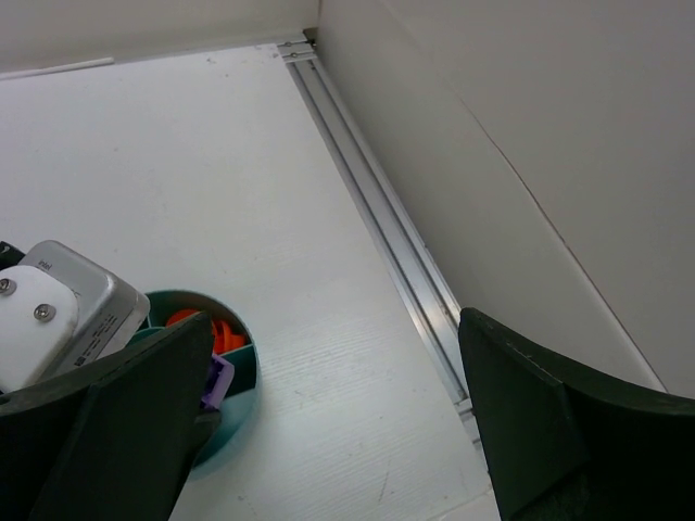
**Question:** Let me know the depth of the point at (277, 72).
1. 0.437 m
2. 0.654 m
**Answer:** 2

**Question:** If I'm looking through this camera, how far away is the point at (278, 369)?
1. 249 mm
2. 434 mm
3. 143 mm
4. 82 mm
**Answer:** 2

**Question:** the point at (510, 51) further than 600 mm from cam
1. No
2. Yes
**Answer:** 1

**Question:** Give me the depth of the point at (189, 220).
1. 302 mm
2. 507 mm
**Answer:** 2

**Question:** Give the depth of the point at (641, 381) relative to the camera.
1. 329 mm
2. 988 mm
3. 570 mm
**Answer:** 1

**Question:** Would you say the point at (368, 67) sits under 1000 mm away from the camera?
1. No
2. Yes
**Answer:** 2

